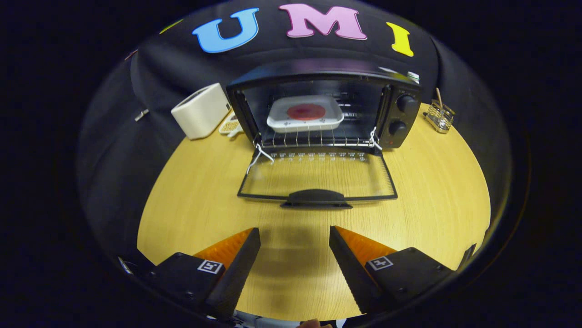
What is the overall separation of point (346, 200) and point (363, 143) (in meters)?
0.132

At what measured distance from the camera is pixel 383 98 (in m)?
0.187

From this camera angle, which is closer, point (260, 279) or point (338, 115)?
point (260, 279)

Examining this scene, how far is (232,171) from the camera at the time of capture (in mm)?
343

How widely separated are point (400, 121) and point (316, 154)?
0.645 feet

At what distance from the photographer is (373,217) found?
22.2 centimetres

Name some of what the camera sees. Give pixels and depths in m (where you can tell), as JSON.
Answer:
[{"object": "door handle", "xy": [316, 197], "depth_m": 0.224}, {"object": "toaster oven", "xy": [318, 109], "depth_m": 0.288}, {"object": "bench", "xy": [432, 196]}, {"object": "white tray", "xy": [282, 119], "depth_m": 0.284}]

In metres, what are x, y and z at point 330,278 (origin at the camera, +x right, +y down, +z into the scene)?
(0.056, 0.194, 0.168)

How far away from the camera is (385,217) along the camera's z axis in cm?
21.6

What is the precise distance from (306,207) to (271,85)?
0.755 ft

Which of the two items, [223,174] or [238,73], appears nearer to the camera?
[223,174]

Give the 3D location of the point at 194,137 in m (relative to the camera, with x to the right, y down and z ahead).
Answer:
(-0.371, -0.138, 0.448)

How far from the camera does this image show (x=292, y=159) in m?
0.324

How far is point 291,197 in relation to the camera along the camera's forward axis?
0.762ft

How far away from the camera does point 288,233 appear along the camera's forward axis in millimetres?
234

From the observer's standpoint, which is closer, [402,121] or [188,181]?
[402,121]

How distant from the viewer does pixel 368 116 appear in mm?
272
